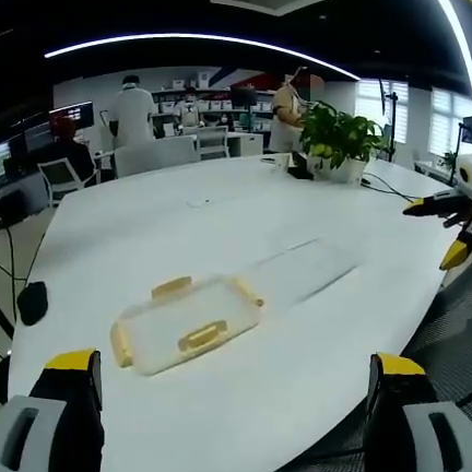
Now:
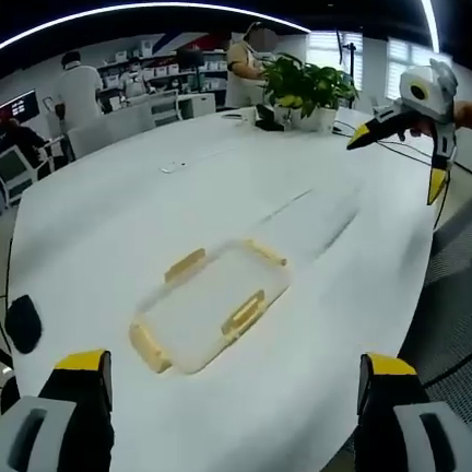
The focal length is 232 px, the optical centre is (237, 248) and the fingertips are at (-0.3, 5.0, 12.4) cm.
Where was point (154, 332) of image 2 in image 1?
[130, 335]
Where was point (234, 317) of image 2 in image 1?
[190, 337]
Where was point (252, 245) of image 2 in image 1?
[236, 283]
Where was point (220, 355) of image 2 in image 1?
[176, 367]
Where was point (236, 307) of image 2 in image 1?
[195, 329]
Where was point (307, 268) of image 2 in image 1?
[283, 311]
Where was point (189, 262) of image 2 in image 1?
[176, 286]
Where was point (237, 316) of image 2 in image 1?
[194, 337]
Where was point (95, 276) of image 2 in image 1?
[101, 282]
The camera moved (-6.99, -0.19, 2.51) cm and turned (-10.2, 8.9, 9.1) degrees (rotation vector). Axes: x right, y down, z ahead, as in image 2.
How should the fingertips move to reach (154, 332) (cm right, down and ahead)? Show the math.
In image 1: (130, 335)
Lens distortion: too large to triangulate
Estimated depth: about 23.1 cm
Right of the camera: about -9.1 cm
Down from the camera: about 9.2 cm
From the fingertips = (right, down, depth) - fingertips = (-9.1, 9.2, 23.1) - (-0.3, 5.0, 12.4) = (-8.8, 4.2, 10.7) cm
Would the fingertips close on that exact spot? no
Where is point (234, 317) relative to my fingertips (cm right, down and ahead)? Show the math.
In image 1: (190, 337)
Lens distortion: small
With the camera's turn undone = (190, 337) rotated by (10.2, -8.9, -9.1) degrees = (166, 304)
Parallax in x = 166 - 234 = -68 px
Pixels from centre = 166 - 237 = -71 px
Depth = (focal length * move right - pixels from centre * move ahead) / parallax = (232 * (-6.99) - (-71) * 2.51) / (-68) = (-1621.68 - (-178.21)) / (-68) = -1443.47 / (-68) = 21.2 cm
Right of the camera: about -0.3 cm
Down from the camera: about 6.5 cm
From the fingertips = (right, down, depth) - fingertips = (-0.3, 6.5, 21.2) - (-0.3, 5.0, 12.4) = (0.0, 1.5, 8.8) cm
Would the fingertips close on that exact spot? no
